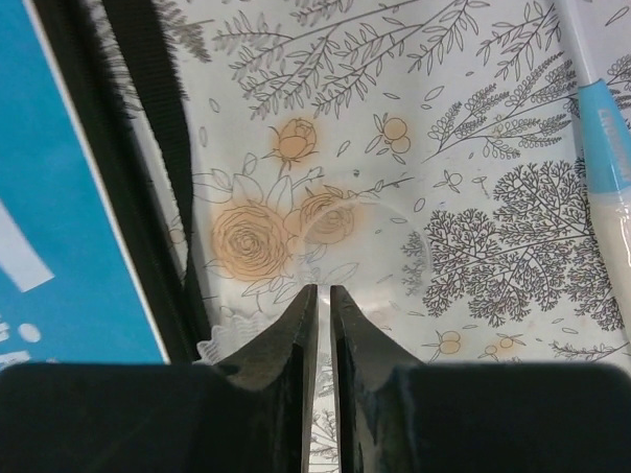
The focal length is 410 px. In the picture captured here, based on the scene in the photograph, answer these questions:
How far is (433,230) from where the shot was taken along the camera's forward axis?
0.649 ft

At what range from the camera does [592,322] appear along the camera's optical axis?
0.685 ft

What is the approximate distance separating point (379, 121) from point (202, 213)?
9.6 centimetres

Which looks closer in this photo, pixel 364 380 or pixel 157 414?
pixel 157 414

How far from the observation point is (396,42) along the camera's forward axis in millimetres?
170

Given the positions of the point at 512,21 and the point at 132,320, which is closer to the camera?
the point at 512,21

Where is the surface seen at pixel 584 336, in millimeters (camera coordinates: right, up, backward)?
(144, -54, -212)

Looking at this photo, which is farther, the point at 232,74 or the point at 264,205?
the point at 264,205

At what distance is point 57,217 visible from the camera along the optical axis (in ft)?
0.629

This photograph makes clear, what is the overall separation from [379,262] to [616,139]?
113 mm

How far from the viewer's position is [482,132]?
0.180 meters

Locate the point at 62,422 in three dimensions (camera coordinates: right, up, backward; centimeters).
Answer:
(-1.9, -1.4, -3.1)

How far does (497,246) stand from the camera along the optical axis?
198mm

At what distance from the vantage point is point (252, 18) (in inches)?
6.74

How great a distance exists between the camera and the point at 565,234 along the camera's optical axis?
0.633ft

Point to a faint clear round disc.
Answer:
(353, 236)

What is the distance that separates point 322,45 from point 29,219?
157 mm
